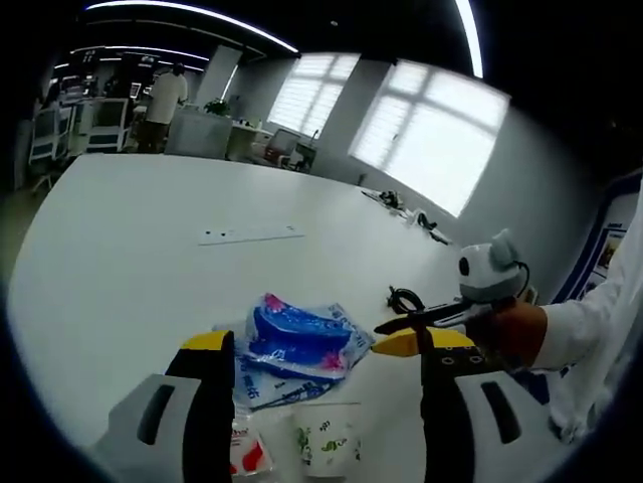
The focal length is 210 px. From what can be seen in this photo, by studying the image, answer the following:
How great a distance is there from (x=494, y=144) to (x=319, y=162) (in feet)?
8.241

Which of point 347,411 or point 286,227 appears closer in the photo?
point 347,411

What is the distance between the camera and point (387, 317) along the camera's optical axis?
0.406 metres

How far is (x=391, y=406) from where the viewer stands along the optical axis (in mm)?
223

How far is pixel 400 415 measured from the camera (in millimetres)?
211

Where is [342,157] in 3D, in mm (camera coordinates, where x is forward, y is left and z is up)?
(2920, -209, 1189)

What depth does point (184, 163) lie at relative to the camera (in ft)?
2.089

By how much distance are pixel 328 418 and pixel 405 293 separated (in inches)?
16.07

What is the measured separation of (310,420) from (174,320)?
0.202m

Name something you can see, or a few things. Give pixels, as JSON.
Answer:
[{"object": "paper cup", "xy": [327, 443]}]

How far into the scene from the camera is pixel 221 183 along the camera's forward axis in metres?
0.622

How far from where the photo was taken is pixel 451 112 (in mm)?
1909

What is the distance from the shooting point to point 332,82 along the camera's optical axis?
2918 millimetres

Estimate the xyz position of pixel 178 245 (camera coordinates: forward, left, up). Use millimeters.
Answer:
(316, 271, -10)

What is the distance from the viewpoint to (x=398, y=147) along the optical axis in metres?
2.420

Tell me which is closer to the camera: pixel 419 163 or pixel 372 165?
pixel 419 163

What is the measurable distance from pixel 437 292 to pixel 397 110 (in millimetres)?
2624

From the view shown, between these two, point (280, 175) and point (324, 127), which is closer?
point (280, 175)
